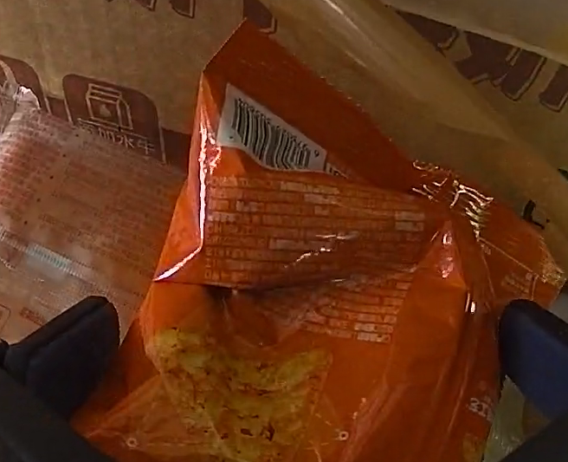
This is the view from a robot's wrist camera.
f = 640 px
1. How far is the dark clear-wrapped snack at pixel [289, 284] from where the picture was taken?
I don't see a dark clear-wrapped snack.
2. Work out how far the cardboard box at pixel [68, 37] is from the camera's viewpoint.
17.9cm.
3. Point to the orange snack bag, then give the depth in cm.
[312, 273], 11.7cm
